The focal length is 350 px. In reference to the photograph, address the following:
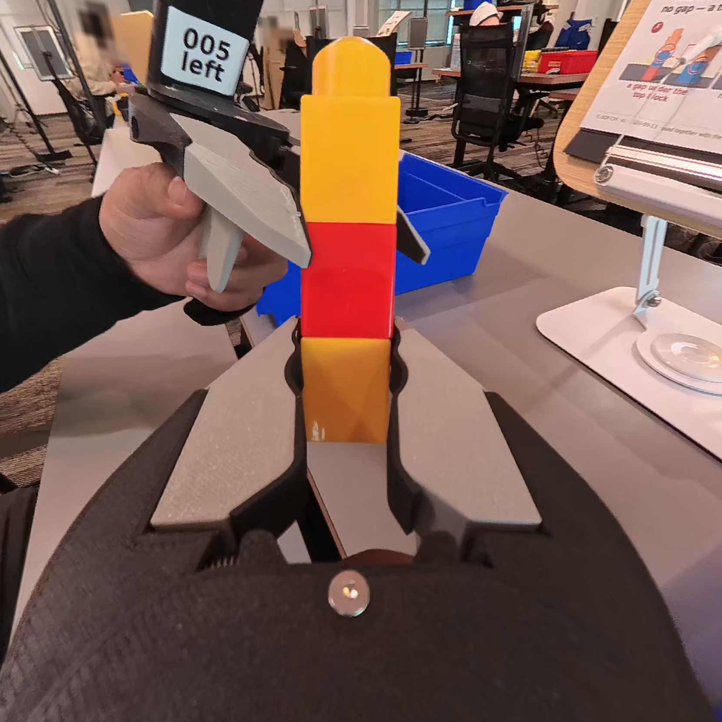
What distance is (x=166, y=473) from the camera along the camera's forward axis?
0.070 meters

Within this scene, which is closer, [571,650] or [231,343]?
[571,650]

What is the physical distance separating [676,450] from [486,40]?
2.912 m

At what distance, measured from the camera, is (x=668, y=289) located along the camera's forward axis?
42.7cm

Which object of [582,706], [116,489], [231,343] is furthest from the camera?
[231,343]

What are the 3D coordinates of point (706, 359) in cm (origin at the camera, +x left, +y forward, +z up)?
(-30.5, 32.4, 0.2)

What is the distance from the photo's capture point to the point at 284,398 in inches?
3.53

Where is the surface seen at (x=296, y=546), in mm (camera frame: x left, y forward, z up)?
(41, 218, -114)

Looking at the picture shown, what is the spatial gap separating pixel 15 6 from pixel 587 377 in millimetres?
7339

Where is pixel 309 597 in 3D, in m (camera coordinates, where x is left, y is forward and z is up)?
(0.007, 0.050, -0.033)

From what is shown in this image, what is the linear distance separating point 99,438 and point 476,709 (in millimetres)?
324

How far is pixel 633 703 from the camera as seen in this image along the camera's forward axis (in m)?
0.043

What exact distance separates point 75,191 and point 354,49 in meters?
4.193

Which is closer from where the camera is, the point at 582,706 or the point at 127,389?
the point at 582,706

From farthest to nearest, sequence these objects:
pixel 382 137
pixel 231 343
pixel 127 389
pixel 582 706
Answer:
pixel 231 343 → pixel 127 389 → pixel 382 137 → pixel 582 706

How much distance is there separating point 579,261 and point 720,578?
385mm

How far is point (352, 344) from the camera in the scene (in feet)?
0.390

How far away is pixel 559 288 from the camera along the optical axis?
0.433 meters

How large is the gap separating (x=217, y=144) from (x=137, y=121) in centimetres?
3.8

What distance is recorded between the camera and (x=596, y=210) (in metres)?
2.360

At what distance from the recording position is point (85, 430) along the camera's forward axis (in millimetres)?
279

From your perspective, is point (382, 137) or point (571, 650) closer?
point (571, 650)

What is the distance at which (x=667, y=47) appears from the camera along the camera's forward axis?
0.249m
